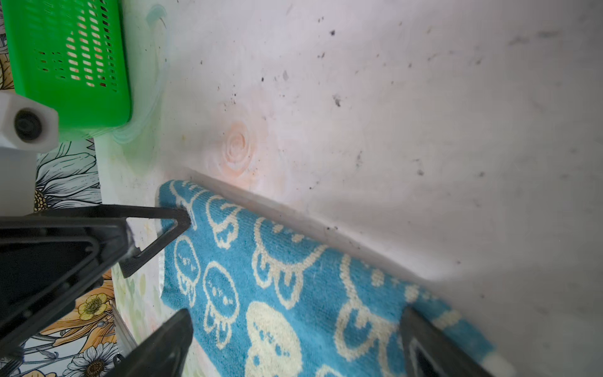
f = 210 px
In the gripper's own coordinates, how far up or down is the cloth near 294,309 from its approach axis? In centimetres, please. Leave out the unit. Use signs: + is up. -2.0
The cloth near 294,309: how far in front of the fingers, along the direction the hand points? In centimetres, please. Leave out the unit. 2.1
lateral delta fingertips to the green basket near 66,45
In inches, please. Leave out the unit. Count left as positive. 9.6
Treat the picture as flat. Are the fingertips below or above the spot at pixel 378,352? above
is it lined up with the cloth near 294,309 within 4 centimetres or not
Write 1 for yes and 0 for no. 1
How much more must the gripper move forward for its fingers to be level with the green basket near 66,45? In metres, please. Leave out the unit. 0.217
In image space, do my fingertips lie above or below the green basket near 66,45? below
